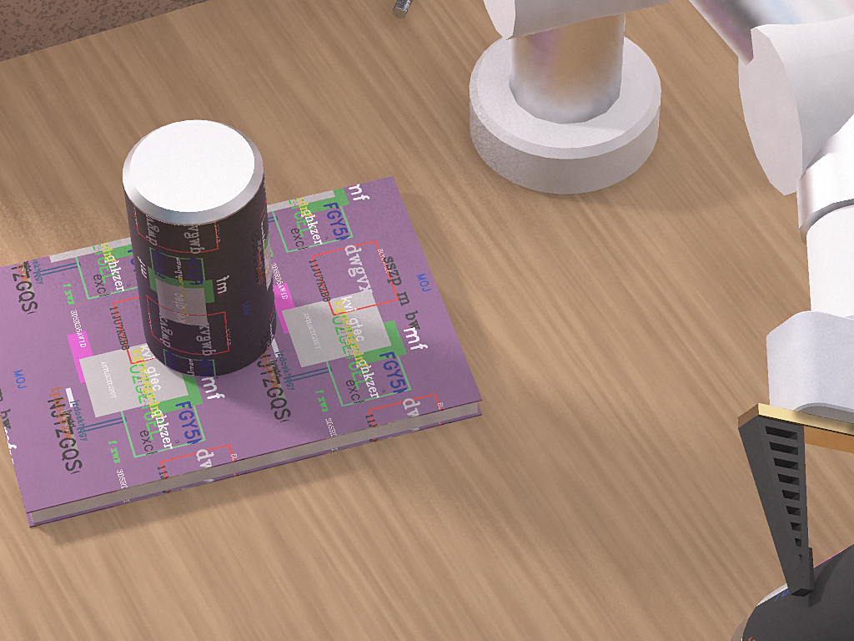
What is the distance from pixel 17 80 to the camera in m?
1.528

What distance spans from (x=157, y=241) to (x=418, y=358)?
157 millimetres

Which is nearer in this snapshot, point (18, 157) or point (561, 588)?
point (561, 588)

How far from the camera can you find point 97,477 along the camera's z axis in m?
1.342

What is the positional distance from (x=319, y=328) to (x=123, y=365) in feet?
0.325

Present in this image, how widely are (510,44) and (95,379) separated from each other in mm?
277

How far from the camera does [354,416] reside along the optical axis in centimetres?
136.3

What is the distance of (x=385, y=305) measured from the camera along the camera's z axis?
1408 millimetres

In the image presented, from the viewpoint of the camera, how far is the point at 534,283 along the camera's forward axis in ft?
4.700

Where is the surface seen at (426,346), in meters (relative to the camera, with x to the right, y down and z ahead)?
(0.000, 0.013, 1.390)

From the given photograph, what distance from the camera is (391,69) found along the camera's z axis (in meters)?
1.530

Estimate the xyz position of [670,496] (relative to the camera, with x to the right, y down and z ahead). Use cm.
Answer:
(11.7, 8.4, 134.7)

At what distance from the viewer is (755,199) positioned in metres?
1.467

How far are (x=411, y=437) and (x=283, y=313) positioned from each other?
0.095m

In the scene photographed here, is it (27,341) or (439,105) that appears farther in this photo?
(439,105)

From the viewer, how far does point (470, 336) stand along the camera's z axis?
4.628 ft
